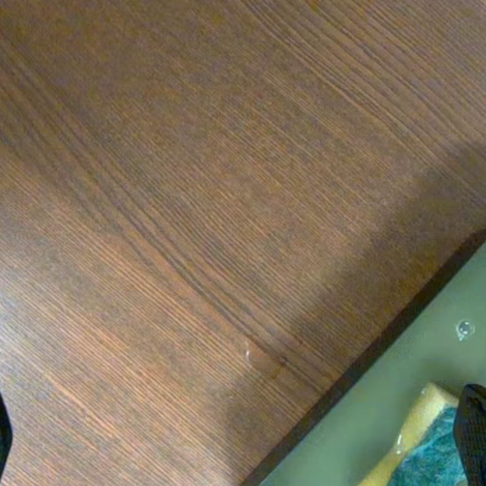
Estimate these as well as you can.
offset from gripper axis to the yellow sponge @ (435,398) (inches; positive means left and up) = -5, -6
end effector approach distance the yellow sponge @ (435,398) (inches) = 6
